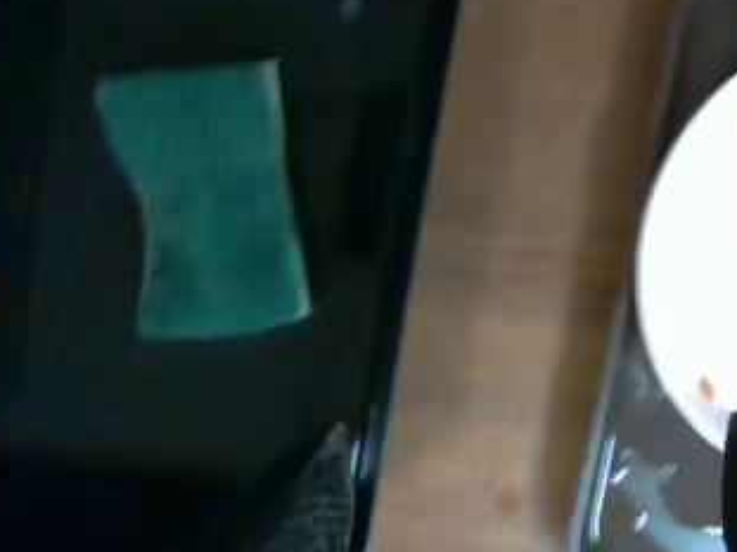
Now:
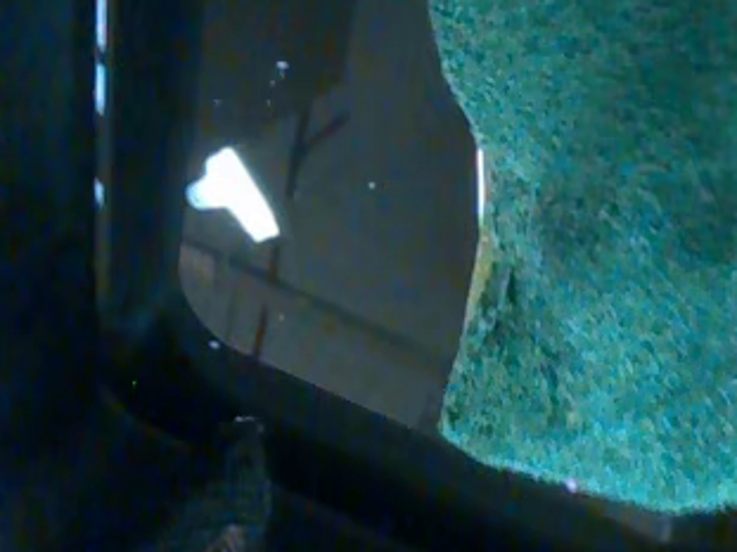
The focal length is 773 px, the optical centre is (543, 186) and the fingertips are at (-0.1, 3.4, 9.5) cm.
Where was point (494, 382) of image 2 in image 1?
[161, 288]
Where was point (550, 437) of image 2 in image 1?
[190, 304]
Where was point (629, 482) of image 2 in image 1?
[231, 318]
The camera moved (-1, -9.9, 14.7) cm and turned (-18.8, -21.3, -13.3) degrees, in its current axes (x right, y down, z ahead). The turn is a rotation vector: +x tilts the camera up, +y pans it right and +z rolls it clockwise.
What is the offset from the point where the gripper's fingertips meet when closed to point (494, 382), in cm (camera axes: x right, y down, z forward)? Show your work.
In image 1: (161, 288)
Lens distortion: small
Corrected for the turn = (161, 288) rotated by (18.8, 21.3, 13.3) degrees = (487, -19)
Parallax in y = -19 - 382 = -401 px
Pixels from centre = -19 - 186 = -205 px
Depth = (focal length * move down - pixels from centre * move ahead) / parallax = (773 * (-9.9) - (-205) * 14.7) / (-401) = (-7652.7 - (-3013.5)) / (-401) = -4639.2 / (-401) = 11.6 cm
Right of the camera = (x - centre x) * depth / focal length = (494 - 543) * 11.6 / 773 = -0.7 cm
Down from the camera = (y - centre y) * depth / focal length = (382 - 186) * 11.6 / 773 = 2.9 cm
From the fingertips = (right, down, depth) - fingertips = (-0.7, 2.9, 11.6) - (-0.1, 3.4, 9.5) = (-0.6, -0.5, 2.1) cm
Between the fingers? no
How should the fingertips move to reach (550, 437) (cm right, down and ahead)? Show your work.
In image 1: (190, 304)
Lens distortion: small
Corrected for the turn = (190, 304) rotated by (18.8, 21.3, 13.3) degrees = (509, 2)
Parallax in y = 2 - 437 = -435 px
Pixels from centre = 2 - 186 = -184 px
Depth = (focal length * move down - pixels from centre * move ahead) / parallax = (773 * (-9.9) - (-184) * 14.7) / (-435) = (-7652.7 - (-2704.8)) / (-435) = -4947.9 / (-435) = 11.4 cm
Right of the camera = (x - centre x) * depth / focal length = (550 - 543) * 11.4 / 773 = 0.1 cm
Down from the camera = (y - centre y) * depth / focal length = (437 - 186) * 11.4 / 773 = 3.7 cm
From the fingertips = (right, down, depth) - fingertips = (0.1, 3.7, 11.4) - (-0.1, 3.4, 9.5) = (0.2, 0.3, 1.9) cm
Between the fingers? no
